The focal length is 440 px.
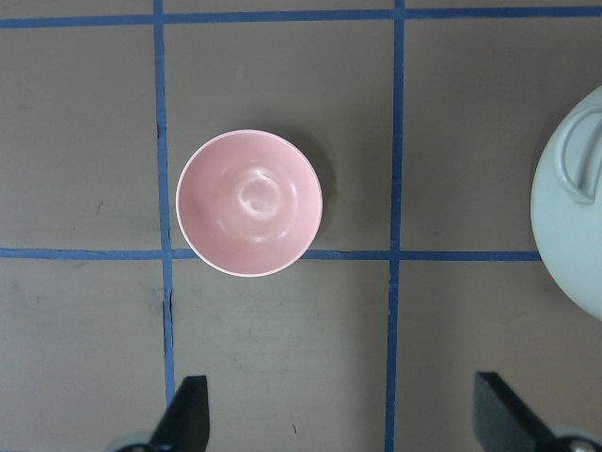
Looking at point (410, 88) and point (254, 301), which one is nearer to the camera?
point (410, 88)

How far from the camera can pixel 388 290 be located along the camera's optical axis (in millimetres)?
453

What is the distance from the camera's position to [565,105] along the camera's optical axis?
1.389 feet

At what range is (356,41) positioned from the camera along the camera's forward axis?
1.404ft

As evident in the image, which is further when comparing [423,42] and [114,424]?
[114,424]

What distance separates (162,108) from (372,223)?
245mm

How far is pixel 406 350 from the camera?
45.9 cm

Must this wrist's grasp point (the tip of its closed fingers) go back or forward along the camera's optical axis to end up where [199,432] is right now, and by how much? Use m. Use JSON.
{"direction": "back", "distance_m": 0.026}

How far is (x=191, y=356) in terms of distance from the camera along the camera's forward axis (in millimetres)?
472

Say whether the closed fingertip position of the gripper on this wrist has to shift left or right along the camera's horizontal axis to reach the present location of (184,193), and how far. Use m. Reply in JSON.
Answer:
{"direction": "left", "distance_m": 0.123}

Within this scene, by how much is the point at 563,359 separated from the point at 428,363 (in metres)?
0.139

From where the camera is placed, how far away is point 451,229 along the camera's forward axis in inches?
17.41

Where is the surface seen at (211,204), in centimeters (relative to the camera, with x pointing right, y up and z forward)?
(-9.4, 2.0, 43.4)

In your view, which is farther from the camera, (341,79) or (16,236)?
(16,236)

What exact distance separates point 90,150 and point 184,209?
137 millimetres

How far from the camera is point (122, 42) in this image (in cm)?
44.0

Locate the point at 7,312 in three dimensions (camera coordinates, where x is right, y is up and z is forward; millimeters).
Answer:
(-329, -96, 478)

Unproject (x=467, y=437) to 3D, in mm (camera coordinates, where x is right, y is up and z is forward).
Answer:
(174, -228, 466)

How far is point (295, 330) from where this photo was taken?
0.463 metres

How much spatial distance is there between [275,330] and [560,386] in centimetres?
30.5

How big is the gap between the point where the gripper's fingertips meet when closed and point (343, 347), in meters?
0.311

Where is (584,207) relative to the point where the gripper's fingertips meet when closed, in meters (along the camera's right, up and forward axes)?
(0.199, 0.072, 0.167)

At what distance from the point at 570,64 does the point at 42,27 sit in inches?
20.78

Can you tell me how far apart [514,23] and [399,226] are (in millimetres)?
224

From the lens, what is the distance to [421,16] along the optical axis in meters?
0.423
